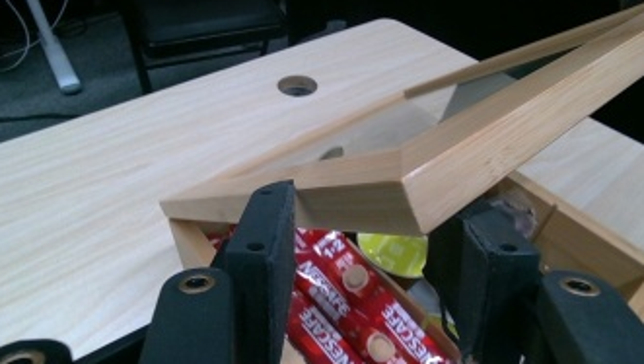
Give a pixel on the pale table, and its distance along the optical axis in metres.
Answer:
(63, 197), 0.375 metres

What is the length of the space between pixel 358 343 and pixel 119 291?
0.196 m

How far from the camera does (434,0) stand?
4.366 ft

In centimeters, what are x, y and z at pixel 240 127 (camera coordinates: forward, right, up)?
(46.1, -8.8, 5.9)

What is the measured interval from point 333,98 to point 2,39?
1913 mm

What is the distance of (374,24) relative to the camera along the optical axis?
672 millimetres

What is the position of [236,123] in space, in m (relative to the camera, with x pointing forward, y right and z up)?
(0.466, -0.094, 0.064)

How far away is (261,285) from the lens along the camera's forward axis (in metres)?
0.073

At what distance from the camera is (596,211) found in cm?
39.5

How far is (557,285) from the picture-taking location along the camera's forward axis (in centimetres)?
6.6

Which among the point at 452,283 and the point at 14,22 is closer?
the point at 452,283

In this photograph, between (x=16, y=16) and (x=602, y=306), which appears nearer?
(x=602, y=306)

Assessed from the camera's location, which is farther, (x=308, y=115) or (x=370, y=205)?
(x=308, y=115)

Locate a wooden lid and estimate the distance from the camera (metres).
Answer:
(460, 158), 0.090 metres

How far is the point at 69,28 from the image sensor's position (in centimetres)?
195.6

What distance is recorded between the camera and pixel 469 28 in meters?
1.226

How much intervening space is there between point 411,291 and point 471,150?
168 millimetres

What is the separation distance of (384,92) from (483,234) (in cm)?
46.9

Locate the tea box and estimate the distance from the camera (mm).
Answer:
(598, 246), 278 mm

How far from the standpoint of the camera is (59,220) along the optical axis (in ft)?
1.165
